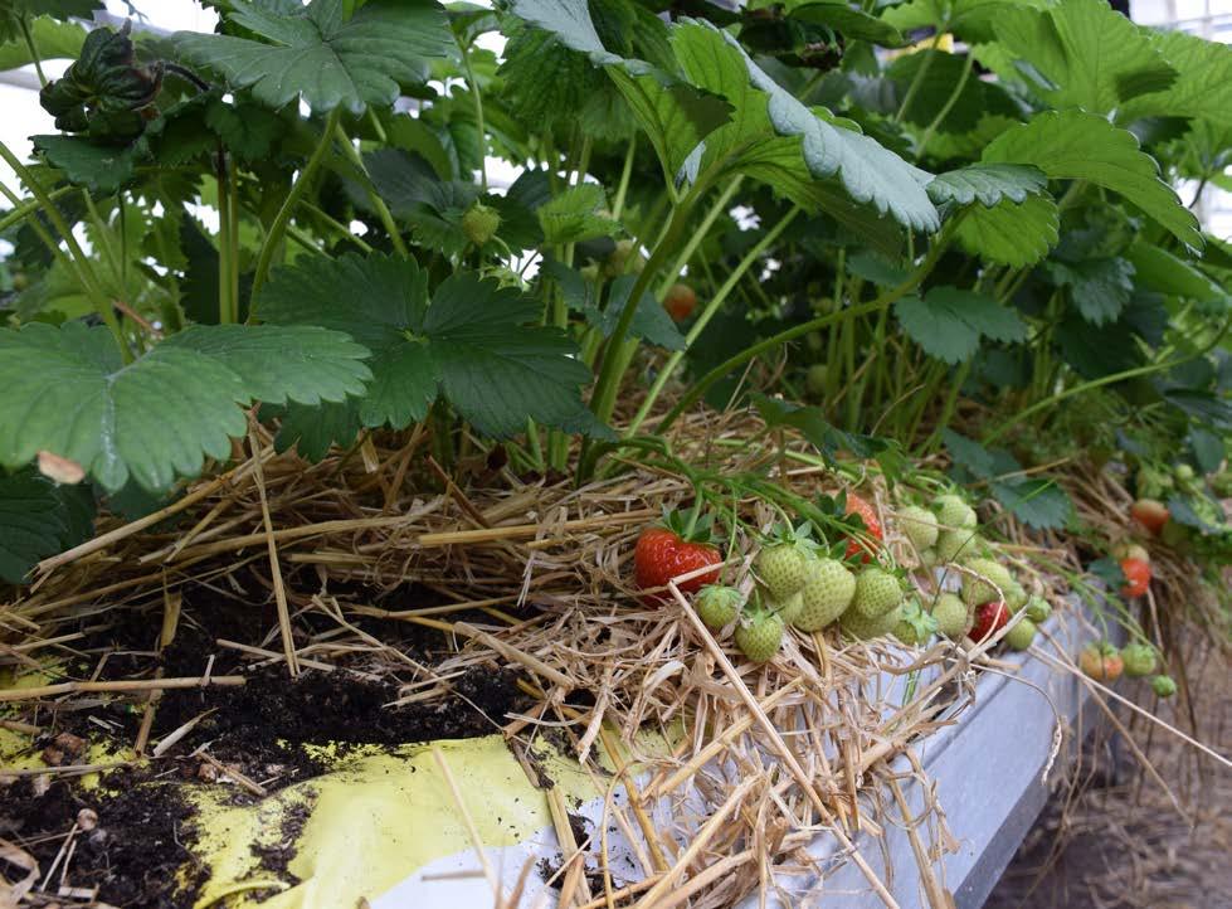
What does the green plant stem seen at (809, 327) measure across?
0.004 m.
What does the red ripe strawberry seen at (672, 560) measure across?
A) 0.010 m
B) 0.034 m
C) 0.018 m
B
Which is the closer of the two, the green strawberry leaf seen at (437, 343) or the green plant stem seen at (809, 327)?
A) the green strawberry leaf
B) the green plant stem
A
